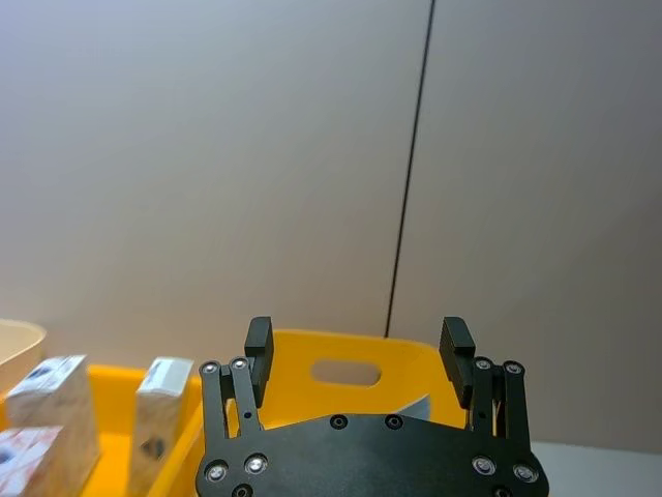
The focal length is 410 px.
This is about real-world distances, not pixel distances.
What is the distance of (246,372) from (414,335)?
0.360 meters

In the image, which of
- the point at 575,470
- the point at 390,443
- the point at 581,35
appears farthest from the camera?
the point at 575,470

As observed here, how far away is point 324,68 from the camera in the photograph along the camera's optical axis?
16.96 inches

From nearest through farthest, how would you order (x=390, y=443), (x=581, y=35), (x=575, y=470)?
(x=390, y=443)
(x=581, y=35)
(x=575, y=470)

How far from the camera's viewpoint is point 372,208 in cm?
45.3

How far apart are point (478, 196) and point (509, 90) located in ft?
0.378

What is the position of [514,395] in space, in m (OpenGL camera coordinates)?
(0.062, -0.050, -0.138)

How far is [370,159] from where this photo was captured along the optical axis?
1.461ft

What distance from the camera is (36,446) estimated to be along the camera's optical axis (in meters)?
0.250

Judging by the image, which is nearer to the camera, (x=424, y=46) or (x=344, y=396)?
(x=424, y=46)

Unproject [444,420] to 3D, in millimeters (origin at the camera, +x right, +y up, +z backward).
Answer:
(109, -168, -394)

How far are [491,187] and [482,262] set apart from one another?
0.276ft

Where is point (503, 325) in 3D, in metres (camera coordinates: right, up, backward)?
(0.199, -0.090, -0.472)

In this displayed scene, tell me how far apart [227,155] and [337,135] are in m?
0.123

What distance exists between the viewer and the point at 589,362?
477 millimetres

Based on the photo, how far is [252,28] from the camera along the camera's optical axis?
0.425 metres

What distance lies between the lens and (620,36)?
16.47 inches

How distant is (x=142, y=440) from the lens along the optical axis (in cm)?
33.1

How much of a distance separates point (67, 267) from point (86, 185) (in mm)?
99

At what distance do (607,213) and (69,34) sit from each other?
2.011ft

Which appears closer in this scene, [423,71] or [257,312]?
[423,71]

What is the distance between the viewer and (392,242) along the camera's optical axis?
1.508 feet
